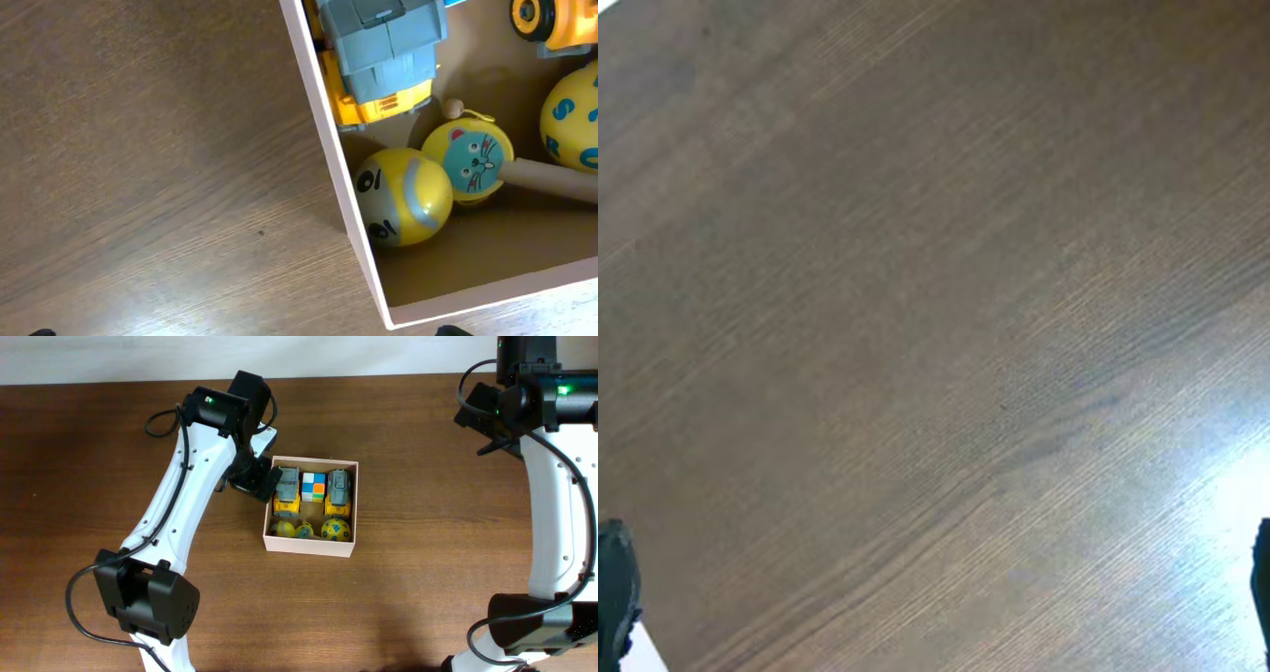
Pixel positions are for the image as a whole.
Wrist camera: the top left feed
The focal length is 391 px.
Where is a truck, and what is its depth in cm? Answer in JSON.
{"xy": [381, 48], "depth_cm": 16.2}
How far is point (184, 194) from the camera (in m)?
0.275
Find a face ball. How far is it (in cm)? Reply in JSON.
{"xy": [406, 196], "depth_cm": 20.6}
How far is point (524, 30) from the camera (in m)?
0.208
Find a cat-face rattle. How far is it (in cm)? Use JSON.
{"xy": [467, 164], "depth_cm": 22.7}
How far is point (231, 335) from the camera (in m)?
0.319
